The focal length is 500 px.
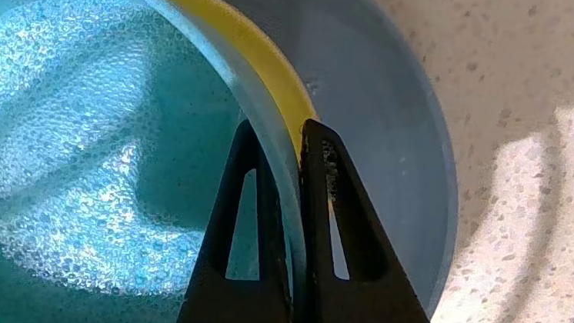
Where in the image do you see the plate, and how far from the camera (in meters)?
(371, 100), 0.180 meters

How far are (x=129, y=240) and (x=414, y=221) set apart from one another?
0.11 meters

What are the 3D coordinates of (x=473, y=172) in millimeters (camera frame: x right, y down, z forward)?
(69, 4, 195)

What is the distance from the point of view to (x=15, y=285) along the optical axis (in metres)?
0.19

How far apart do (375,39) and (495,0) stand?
0.04 meters

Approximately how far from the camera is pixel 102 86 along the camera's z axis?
6.98 inches

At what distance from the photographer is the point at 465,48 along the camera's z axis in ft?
0.59

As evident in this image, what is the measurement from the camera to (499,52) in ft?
0.60

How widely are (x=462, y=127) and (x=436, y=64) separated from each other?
2.5 centimetres

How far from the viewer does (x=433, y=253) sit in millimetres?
187

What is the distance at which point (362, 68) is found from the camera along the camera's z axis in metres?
0.18

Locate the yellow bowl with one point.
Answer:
(248, 45)

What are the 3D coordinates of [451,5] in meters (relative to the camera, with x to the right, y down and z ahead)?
(0.056, -0.053, 0.177)

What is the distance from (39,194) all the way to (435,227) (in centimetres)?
15.1

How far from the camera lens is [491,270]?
20.6 centimetres

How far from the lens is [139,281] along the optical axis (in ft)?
0.63
